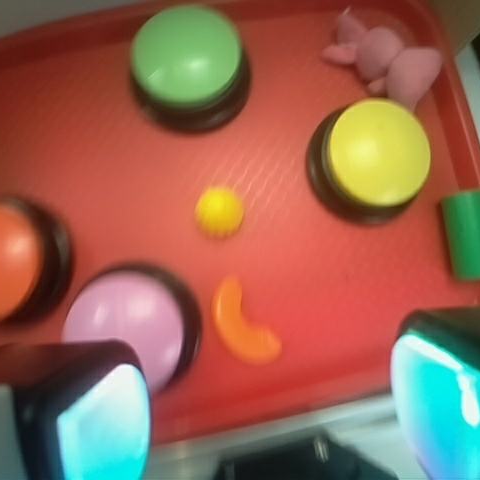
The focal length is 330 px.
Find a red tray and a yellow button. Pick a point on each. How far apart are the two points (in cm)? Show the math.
Red tray: pixel (62, 137), depth ≈ 22.4 cm
Yellow button: pixel (377, 145), depth ≈ 20.9 cm
Offset across the image ≈ 21.6 cm
Depth offset = 22.4 - 20.9 = 1.5 cm
Distance = √(offset across the image² + depth offset²) = √(21.6² + 1.5²) = 21.7 cm
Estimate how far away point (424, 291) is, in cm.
23.9
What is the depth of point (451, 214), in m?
0.235
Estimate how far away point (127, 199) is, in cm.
22.3
